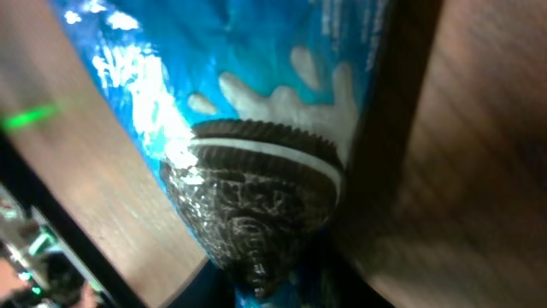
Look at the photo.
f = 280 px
depth at the point at [409, 177] - 6.6 cm
depth at the point at [76, 251] - 31.7 cm
depth at the point at [137, 272] - 27.1 cm
depth at the point at [323, 194] - 6.3 cm
depth at the point at [388, 142] - 6.5 cm
